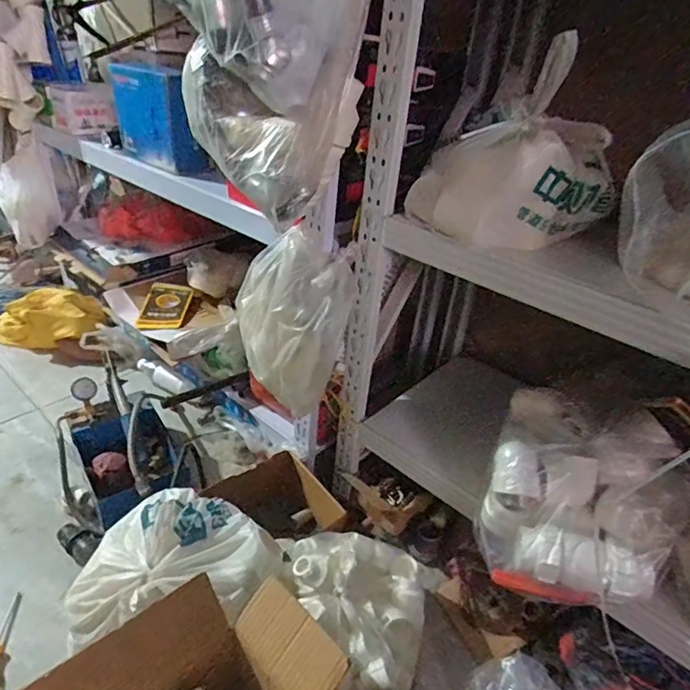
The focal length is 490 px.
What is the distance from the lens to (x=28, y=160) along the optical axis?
4.971 feet

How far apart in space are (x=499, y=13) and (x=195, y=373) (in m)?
1.065

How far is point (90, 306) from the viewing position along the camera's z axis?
1.556 meters

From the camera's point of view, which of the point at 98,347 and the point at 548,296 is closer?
the point at 548,296

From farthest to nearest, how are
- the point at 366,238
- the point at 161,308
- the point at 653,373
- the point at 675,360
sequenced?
the point at 161,308 → the point at 653,373 → the point at 366,238 → the point at 675,360

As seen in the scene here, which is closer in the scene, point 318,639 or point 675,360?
point 675,360

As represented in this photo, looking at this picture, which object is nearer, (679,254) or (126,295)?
(679,254)

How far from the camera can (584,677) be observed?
0.831m

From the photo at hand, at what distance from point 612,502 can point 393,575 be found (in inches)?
15.18

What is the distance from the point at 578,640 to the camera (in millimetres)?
855

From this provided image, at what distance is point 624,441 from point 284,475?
67.2 centimetres

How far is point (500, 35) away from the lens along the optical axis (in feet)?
2.907

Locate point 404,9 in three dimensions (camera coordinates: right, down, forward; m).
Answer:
(0.075, -0.421, 0.617)

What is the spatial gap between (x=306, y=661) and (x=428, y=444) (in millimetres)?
444

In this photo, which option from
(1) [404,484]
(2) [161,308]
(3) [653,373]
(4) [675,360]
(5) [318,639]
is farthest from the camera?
(2) [161,308]

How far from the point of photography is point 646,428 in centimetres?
86.0

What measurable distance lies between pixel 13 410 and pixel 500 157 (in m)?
1.329

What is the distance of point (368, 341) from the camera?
92.0 centimetres

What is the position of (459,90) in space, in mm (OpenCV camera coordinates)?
(232, -516, 996)

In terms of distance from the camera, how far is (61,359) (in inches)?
59.46

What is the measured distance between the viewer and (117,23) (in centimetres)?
176.9

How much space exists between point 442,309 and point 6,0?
4.437 ft

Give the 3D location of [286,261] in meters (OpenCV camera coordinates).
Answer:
(-0.096, -0.137, 0.808)
